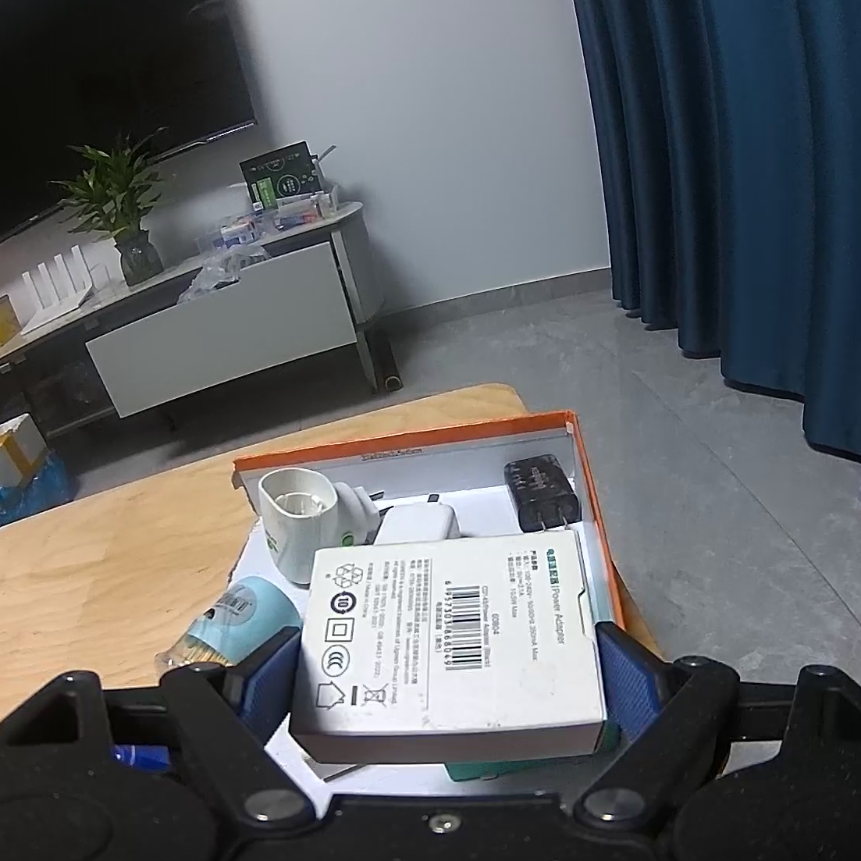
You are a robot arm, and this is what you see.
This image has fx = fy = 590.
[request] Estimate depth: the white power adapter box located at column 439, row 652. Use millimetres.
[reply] 126
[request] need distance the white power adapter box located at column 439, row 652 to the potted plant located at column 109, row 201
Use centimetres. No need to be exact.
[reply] 149
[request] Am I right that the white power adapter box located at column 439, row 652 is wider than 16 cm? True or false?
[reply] False.
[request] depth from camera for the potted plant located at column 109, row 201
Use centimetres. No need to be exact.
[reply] 111
